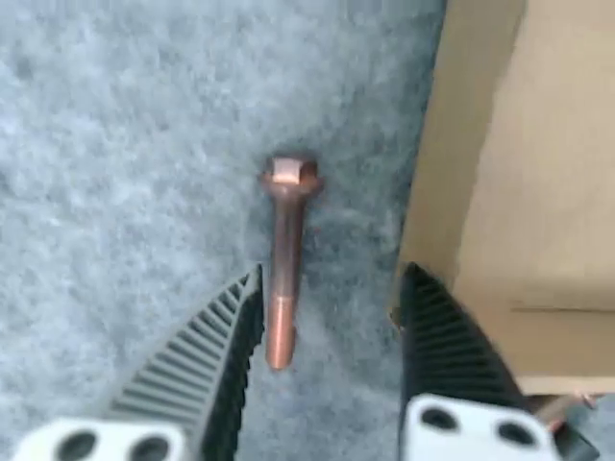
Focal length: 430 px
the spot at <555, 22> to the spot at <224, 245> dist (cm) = 13
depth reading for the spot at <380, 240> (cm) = 15
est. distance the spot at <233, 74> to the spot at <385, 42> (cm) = 5
